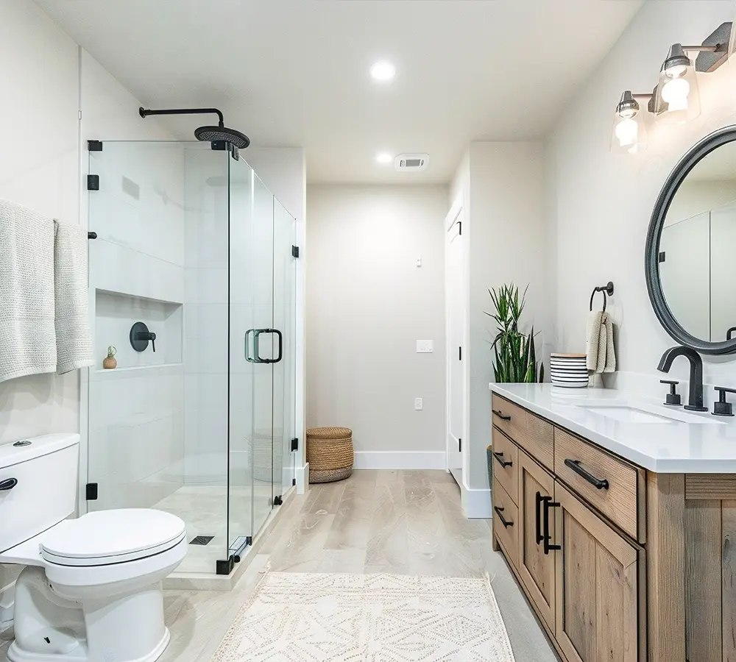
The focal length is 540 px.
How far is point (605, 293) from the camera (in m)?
2.526
